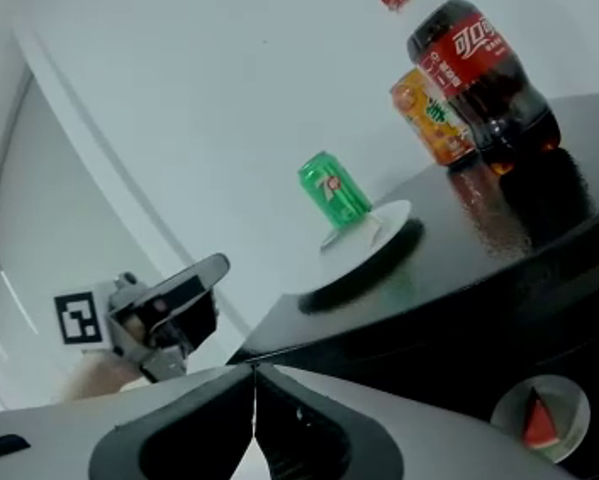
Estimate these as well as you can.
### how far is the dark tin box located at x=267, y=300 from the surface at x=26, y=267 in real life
I don't see the dark tin box anywhere in the frame.

